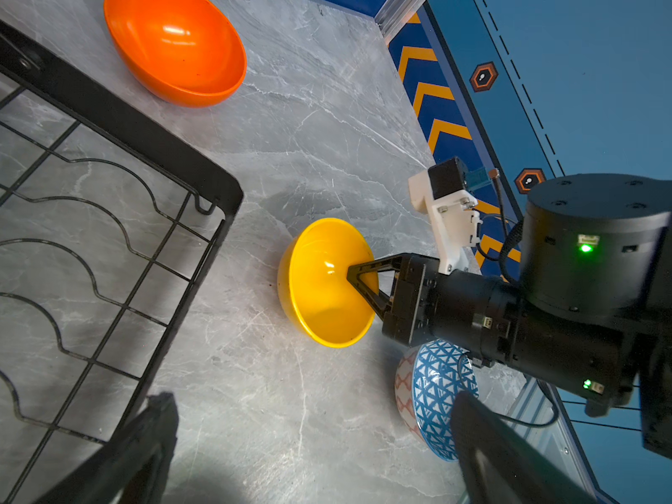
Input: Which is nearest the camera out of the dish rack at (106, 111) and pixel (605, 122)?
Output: The dish rack at (106, 111)
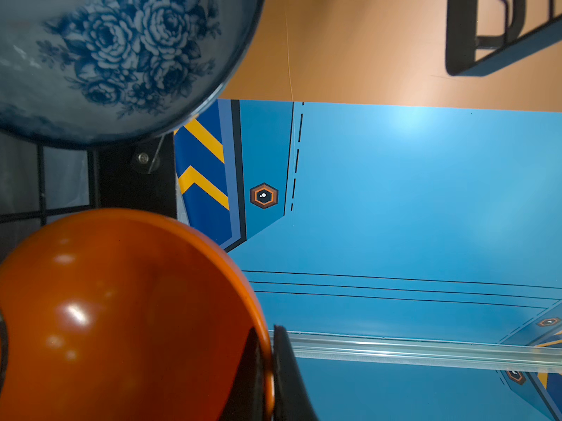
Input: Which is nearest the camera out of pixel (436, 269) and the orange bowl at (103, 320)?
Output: The orange bowl at (103, 320)
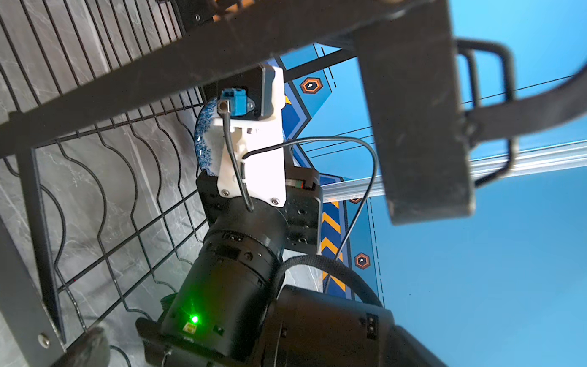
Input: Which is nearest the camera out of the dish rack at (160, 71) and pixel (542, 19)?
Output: The dish rack at (160, 71)
